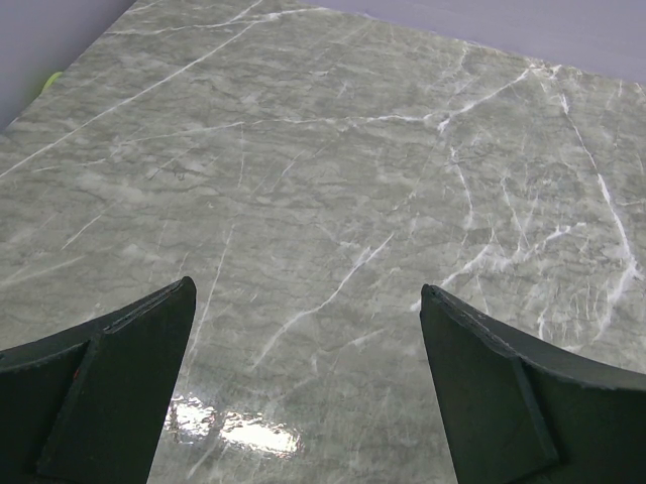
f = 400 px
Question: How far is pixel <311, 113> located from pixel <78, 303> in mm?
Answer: Around 224 mm.

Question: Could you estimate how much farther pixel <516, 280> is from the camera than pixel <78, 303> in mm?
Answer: 44 mm, approximately.

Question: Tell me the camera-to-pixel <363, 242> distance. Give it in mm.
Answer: 268 mm, roughly.

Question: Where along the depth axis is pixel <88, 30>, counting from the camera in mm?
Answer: I'd say 366 mm.

